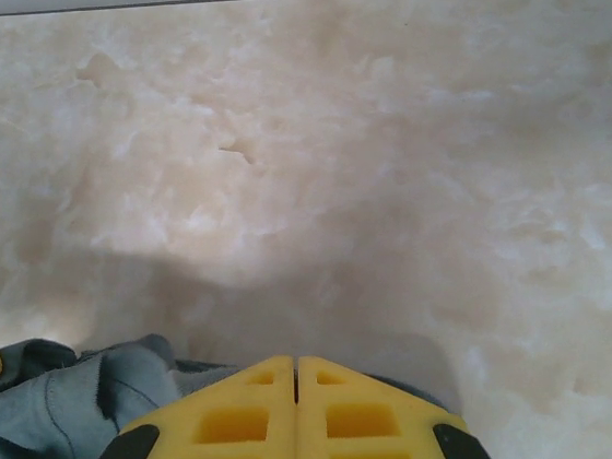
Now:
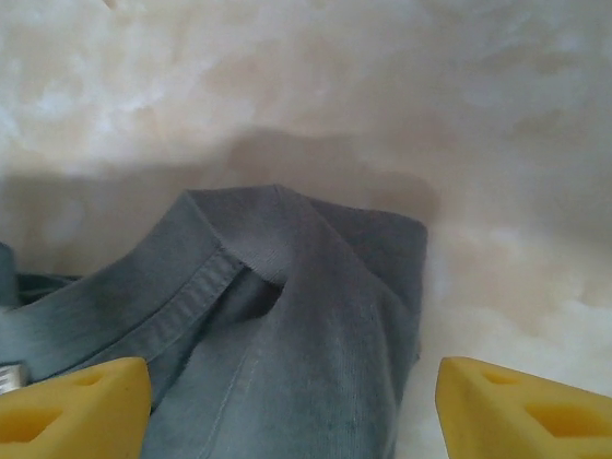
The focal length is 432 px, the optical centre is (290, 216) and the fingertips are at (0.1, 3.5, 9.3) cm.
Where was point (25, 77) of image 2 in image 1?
[177, 201]
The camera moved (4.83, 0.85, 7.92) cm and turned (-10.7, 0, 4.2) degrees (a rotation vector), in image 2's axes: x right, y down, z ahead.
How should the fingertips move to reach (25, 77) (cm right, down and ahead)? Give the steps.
In image 1: (177, 201)
Lens distortion: small
With the camera's turn undone = (177, 201) rotated by (10.7, 0, -4.2) degrees = (171, 127)
Shift in x = 171 - 25 = 146 px
Pixels from centre = 171 - 290 = -119 px
Depth = (focal length * move right - pixels from centre * move ahead) / shift = (432 * 4.83 - (-119) * 7.92) / 146 = (2086.56 - (-942.48)) / 146 = 3029.04 / 146 = 20.7 cm
Right of the camera ≈ -12.9 cm
Down from the camera ≈ -6.8 cm
From the fingertips = (right, down, depth) - fingertips = (-12.9, -6.8, 20.7) - (0.1, 3.5, 9.3) = (-13.0, -10.3, 11.4) cm
Between the fingers? no
